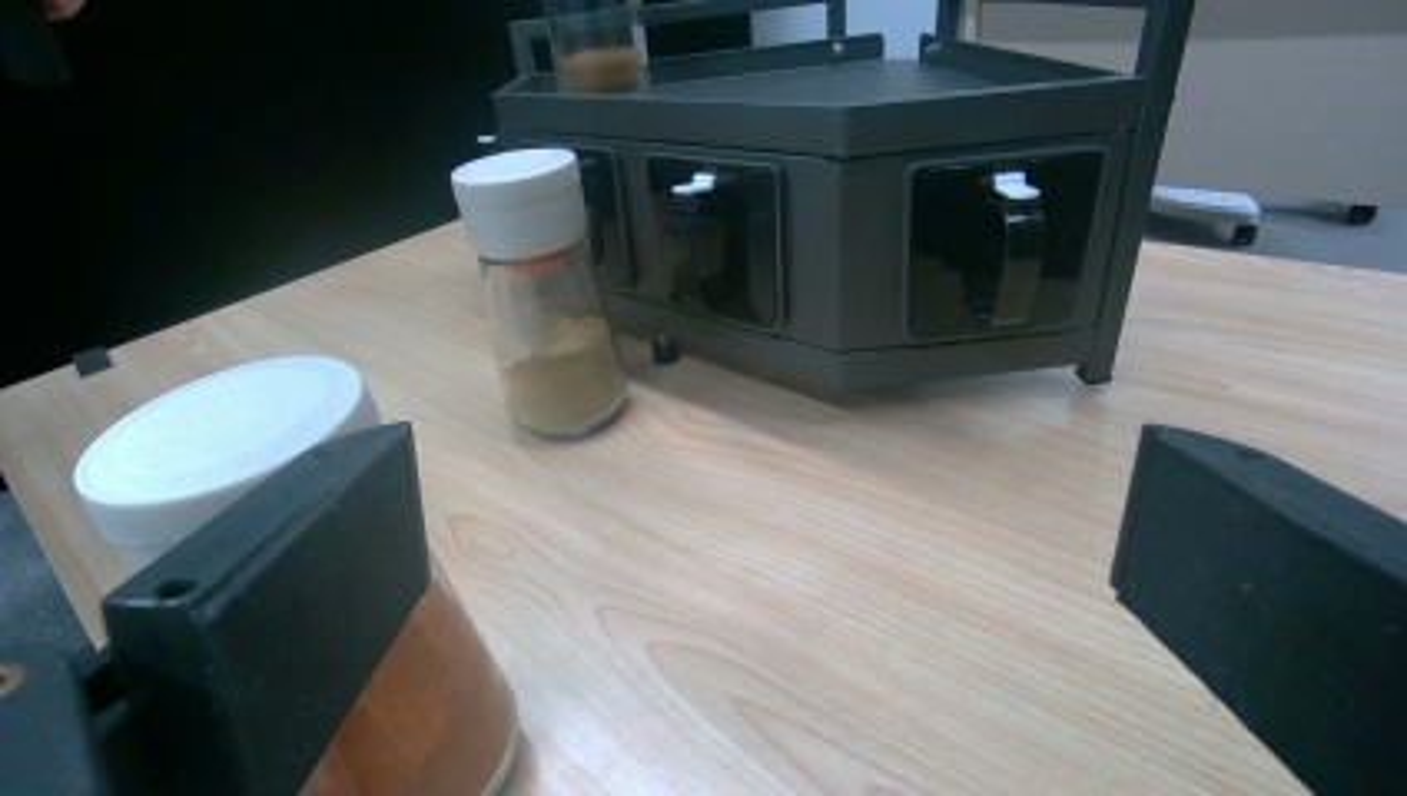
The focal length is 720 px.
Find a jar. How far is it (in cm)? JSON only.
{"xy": [516, 187], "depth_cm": 31.8}
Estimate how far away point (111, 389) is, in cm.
51.2
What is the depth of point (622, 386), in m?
0.41
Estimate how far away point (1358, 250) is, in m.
1.68
